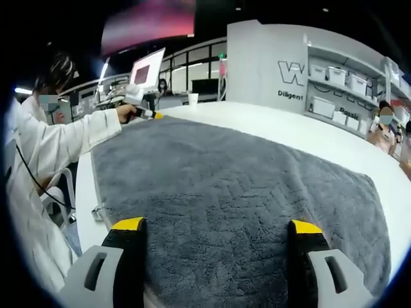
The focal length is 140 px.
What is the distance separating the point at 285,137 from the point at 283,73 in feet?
8.508

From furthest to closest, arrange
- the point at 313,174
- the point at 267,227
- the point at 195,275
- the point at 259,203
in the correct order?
the point at 313,174 → the point at 259,203 → the point at 267,227 → the point at 195,275

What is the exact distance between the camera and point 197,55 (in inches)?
137.49

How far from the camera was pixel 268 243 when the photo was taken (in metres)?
0.093

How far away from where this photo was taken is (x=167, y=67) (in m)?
4.509

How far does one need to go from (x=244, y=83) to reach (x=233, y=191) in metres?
3.017

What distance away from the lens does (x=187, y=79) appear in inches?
165.04

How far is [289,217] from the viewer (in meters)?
0.114

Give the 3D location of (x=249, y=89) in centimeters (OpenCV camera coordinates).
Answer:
(79.5, -152.0, 254.6)

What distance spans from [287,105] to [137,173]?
9.194ft

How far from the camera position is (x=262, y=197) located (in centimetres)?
14.3

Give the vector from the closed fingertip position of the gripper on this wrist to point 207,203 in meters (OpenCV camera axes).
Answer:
(-0.017, -0.010, 0.010)

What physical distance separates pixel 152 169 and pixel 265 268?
0.188 m

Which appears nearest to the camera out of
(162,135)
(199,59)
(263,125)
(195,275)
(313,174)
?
(195,275)

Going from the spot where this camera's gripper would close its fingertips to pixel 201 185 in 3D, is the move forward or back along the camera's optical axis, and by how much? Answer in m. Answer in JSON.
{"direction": "forward", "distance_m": 0.035}

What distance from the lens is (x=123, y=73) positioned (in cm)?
418.6

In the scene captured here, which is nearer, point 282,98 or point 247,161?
point 247,161

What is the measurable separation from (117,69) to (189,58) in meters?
3.377

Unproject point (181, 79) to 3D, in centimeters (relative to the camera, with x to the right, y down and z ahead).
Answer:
(-117.7, -299.7, 435.2)

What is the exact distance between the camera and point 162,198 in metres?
0.140

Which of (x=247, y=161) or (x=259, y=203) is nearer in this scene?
(x=259, y=203)

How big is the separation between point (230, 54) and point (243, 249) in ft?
11.115

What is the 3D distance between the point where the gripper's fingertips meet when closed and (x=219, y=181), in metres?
0.050

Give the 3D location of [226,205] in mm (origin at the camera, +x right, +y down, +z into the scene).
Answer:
(14, 47, 135)

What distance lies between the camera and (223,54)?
3.003 m

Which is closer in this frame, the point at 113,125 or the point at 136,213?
the point at 136,213

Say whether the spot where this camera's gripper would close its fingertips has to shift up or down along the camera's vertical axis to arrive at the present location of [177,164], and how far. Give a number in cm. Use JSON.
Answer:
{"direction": "up", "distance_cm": 4.8}
